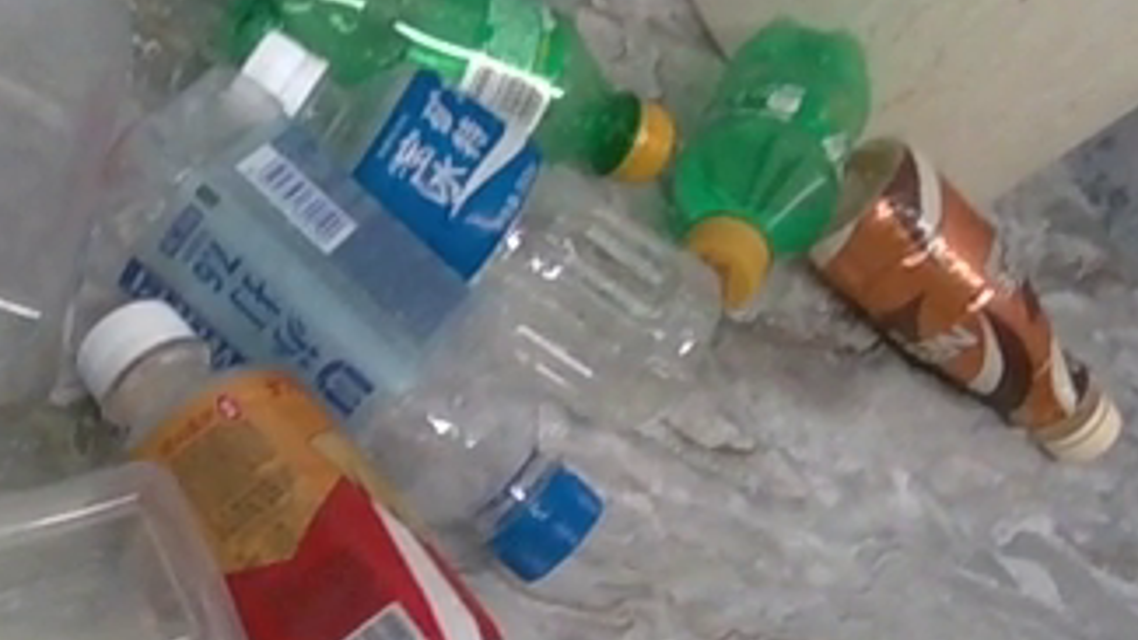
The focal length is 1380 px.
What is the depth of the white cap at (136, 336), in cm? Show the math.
True span: about 2.8 cm
Edges: (80, 373), (174, 312)
Span in pixels = sqrt((174 - 80)^2 + (373 - 312)^2) = 112 px
Depth = focal length * true span / span in pixels = 1380 * 2.8 / 112 = 34.5 cm
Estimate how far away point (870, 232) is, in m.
0.528
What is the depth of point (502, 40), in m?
0.441
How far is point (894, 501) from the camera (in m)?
0.522
